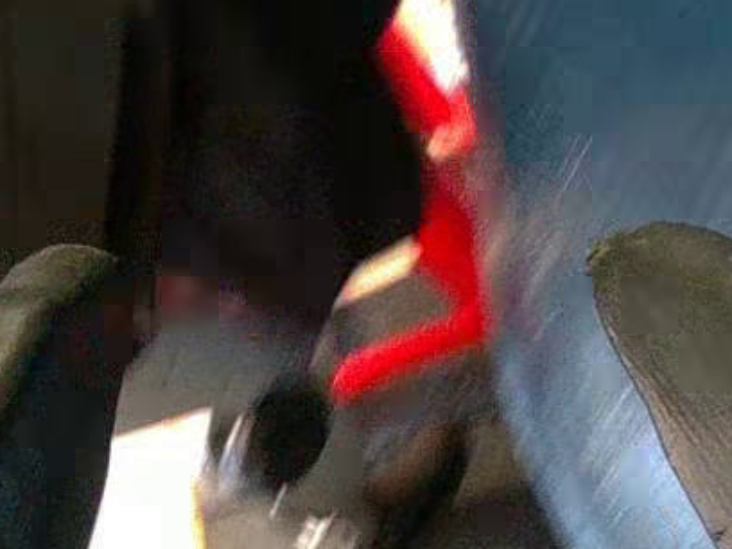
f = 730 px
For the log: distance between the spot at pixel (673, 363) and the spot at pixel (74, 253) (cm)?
7.1 cm

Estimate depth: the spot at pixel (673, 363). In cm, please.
8.4 cm

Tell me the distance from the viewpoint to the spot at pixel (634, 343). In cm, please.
9.3 cm

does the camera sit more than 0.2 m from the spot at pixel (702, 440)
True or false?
false

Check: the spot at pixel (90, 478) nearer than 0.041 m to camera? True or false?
false

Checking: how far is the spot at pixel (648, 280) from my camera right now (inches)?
4.1 in

